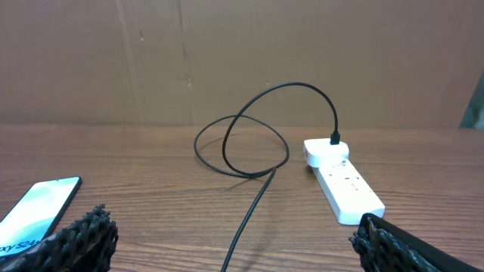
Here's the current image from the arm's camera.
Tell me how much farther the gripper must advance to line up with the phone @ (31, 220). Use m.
0.185 m
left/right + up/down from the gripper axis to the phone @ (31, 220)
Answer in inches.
11.5 in to the left / 7.0 in down
